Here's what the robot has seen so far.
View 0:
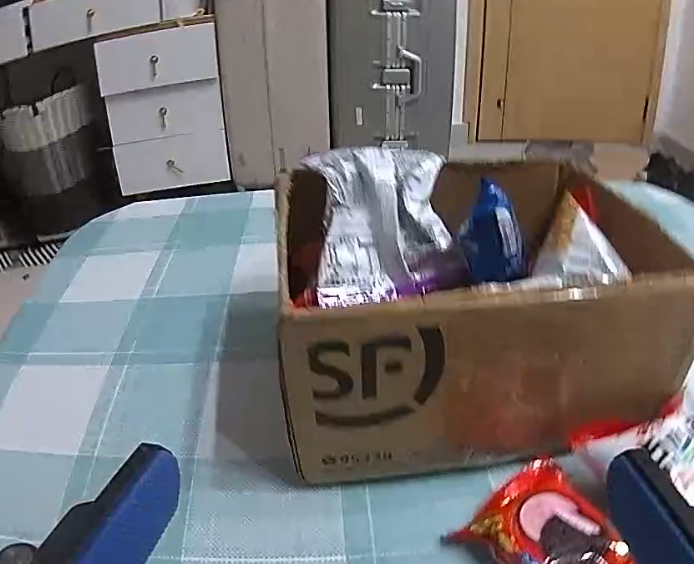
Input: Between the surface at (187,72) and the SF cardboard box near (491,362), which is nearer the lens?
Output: SF cardboard box near (491,362)
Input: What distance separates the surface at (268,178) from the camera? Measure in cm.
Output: 164
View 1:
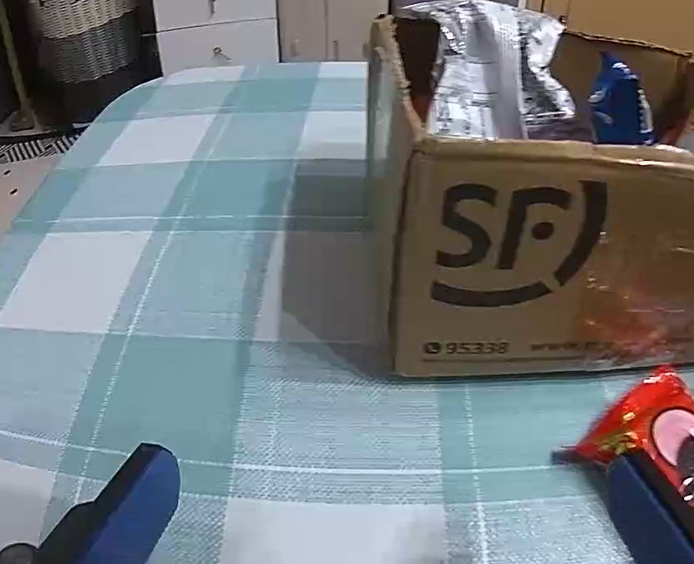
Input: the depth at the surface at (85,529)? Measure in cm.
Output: 7
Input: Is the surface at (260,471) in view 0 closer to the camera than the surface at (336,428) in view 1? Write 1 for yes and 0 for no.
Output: 0
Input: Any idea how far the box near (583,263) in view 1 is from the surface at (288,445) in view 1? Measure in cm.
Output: 13
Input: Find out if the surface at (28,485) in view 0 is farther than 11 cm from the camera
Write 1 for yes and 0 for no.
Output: 1
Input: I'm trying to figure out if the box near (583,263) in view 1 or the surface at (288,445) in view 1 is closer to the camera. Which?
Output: box near (583,263) in view 1
